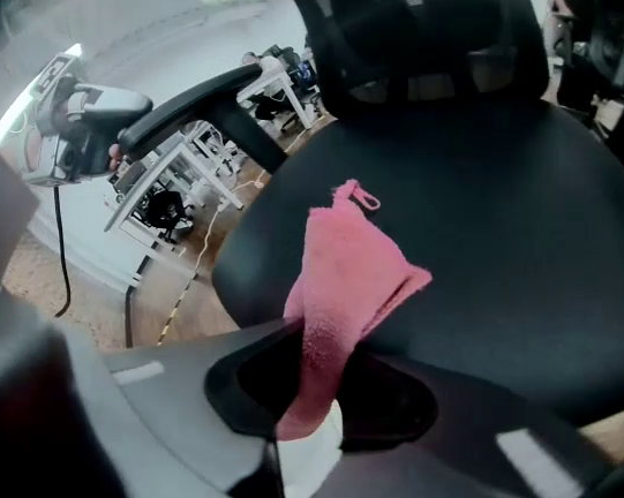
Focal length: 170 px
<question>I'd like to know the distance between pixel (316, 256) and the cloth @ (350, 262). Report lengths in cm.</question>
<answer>1.8 centimeters</answer>
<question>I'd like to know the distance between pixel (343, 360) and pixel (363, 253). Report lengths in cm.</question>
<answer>6.0 centimeters</answer>
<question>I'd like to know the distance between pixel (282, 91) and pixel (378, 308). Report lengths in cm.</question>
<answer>238.0 centimeters</answer>
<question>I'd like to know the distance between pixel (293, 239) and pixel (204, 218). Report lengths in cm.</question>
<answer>206.2 centimeters</answer>
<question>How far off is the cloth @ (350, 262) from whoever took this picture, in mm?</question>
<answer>90 millimeters</answer>
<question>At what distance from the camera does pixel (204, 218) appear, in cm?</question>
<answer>181.9 centimeters</answer>
